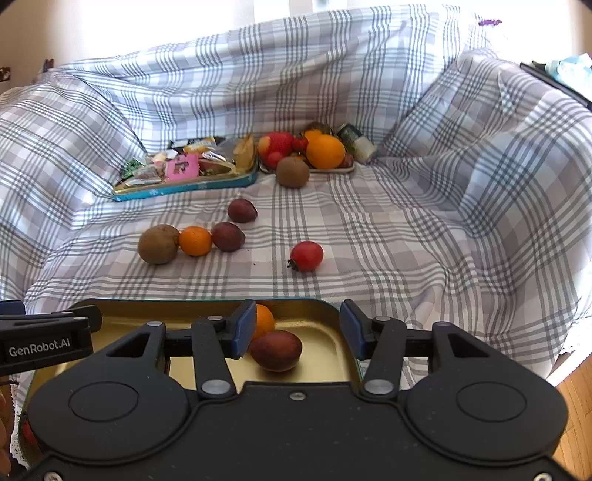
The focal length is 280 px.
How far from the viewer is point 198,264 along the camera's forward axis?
0.322 m

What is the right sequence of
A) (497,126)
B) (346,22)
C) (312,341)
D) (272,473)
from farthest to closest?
1. (346,22)
2. (497,126)
3. (312,341)
4. (272,473)

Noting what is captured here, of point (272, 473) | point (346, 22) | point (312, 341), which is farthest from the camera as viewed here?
point (346, 22)

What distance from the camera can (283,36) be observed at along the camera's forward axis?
46.1 centimetres

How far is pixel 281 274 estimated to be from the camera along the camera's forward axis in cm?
30.6

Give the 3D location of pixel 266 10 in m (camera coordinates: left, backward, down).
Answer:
(0.073, -0.449, -0.519)

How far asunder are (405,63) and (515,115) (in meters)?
0.297

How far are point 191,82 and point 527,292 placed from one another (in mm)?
740

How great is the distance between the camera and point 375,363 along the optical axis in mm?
66

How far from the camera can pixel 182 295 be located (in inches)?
11.02

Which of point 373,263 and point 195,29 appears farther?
point 195,29

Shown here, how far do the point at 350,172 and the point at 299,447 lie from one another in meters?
0.532

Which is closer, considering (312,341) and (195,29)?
(312,341)

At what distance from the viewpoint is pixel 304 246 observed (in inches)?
11.93

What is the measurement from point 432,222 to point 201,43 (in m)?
0.574

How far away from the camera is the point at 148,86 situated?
52.5 cm

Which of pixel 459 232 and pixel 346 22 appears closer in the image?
pixel 459 232

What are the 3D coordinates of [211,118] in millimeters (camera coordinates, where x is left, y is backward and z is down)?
(212, -600, -301)

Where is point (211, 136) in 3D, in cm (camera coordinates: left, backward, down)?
(20.6, -59.9, -25.2)

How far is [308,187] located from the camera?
18.86 inches

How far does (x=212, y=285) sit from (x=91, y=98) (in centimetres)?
61.6

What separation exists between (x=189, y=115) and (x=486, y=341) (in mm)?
708

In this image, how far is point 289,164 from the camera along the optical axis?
1.512ft
